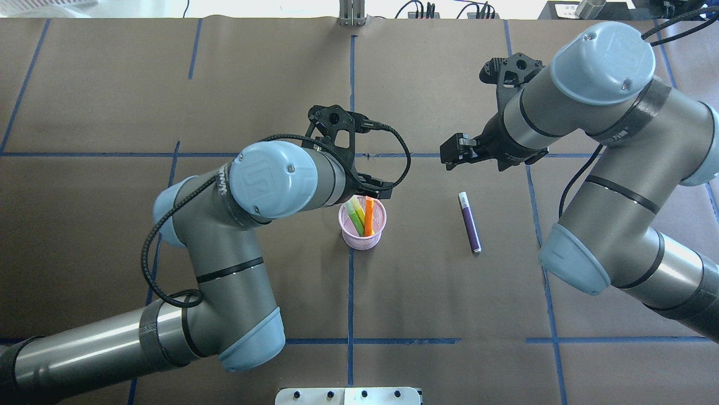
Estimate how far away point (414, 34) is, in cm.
102.4
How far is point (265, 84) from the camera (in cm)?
96.8
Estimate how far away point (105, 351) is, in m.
0.42
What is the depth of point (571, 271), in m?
0.40
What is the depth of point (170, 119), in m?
0.93
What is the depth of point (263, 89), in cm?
96.0
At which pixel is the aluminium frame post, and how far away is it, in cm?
(351, 12), 99.2 cm
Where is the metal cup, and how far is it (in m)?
(587, 9), 1.075 m
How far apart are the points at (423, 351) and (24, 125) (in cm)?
102.3
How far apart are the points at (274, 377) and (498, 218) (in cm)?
55.6
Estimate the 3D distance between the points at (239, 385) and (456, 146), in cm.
57.8
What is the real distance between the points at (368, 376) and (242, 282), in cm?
41.7
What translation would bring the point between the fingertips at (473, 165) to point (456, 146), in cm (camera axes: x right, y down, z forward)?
-5.4, -1.7, -10.4
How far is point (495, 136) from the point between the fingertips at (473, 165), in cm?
15.6
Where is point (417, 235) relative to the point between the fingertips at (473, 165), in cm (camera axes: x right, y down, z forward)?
-7.1, 13.2, 16.8
